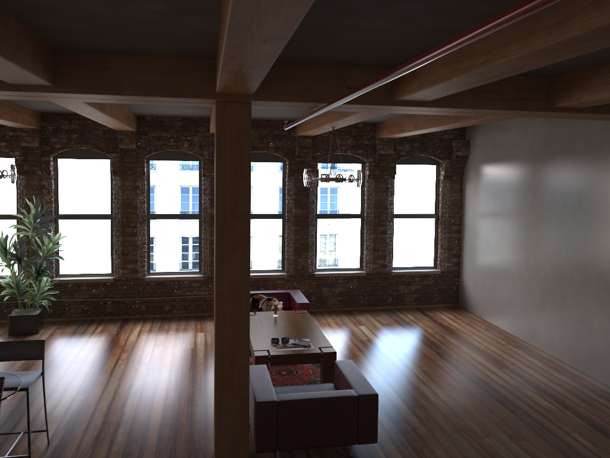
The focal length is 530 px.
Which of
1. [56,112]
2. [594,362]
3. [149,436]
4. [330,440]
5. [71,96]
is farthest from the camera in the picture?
[56,112]

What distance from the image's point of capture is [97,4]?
2.78m

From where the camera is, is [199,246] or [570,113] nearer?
[570,113]

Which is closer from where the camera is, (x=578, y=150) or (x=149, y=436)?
(x=149, y=436)

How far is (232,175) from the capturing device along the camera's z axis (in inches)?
171

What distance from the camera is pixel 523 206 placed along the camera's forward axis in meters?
8.01

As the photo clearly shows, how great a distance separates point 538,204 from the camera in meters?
7.67

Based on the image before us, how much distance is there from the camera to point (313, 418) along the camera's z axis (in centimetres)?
450

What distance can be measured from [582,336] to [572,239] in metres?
1.24

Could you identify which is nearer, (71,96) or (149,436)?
(71,96)

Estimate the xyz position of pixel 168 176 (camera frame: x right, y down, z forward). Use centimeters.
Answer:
(-235, -48, 909)

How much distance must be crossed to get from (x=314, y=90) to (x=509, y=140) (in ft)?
17.0

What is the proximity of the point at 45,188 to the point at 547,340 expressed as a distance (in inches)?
316

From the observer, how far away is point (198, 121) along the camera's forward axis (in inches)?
350

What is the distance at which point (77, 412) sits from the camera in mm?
5464

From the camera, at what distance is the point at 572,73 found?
441cm

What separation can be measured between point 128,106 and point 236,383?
4523 millimetres

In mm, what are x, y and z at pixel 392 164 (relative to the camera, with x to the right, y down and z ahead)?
(1594, -719, 9576)

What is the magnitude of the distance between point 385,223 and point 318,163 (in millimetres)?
1646

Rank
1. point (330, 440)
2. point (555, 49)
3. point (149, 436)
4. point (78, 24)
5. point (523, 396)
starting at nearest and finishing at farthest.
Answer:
point (555, 49)
point (78, 24)
point (330, 440)
point (149, 436)
point (523, 396)

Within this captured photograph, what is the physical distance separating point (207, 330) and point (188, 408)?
108 inches

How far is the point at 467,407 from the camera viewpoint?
225 inches

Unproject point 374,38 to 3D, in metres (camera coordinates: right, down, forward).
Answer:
(0.45, -1.07, 3.41)
